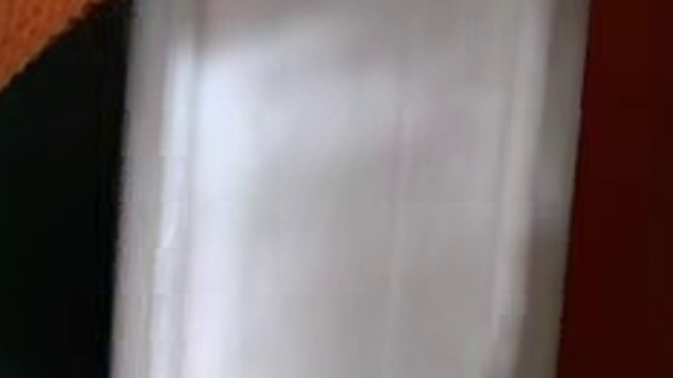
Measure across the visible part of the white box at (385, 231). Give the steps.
True span ~ 3.1 cm
Opposite edges: (122, 205), (564, 250)
Apparent span = sqrt((564 - 122)**2 + (250 - 205)**2) = 444 px
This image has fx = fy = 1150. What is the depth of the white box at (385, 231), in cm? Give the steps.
Distance = focal length * true span / apparent span = 1150 * 3.1 / 444 = 8.0 cm
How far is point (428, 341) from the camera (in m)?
0.079
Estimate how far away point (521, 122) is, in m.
0.075
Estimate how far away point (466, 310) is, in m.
0.078
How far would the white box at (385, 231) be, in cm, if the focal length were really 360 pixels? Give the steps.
Distance = focal length * true span / apparent span = 360 * 3.1 / 444 = 2.5 cm
